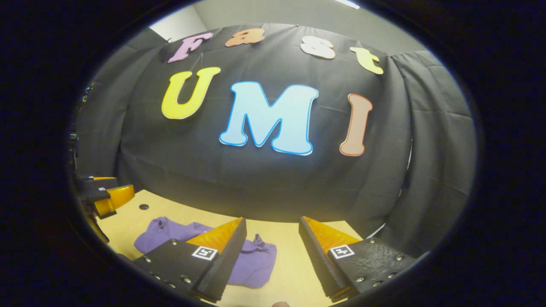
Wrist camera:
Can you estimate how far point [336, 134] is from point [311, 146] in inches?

4.8 inches

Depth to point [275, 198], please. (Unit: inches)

20.7 inches

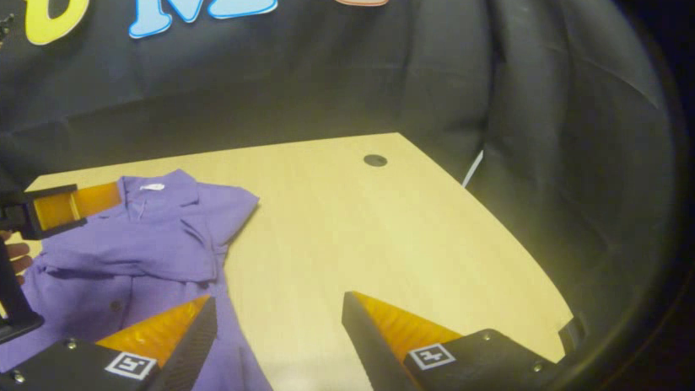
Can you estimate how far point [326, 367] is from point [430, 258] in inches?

8.6 inches

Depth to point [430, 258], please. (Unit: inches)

14.7 inches

